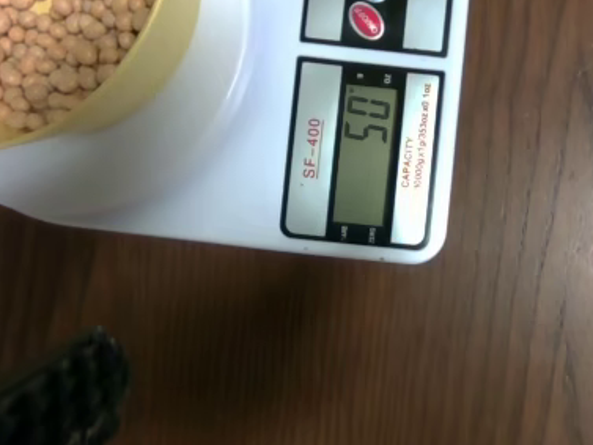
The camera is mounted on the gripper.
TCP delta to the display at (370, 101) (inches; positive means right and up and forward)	(0, 1, 5)
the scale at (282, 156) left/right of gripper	left
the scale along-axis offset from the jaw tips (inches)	4
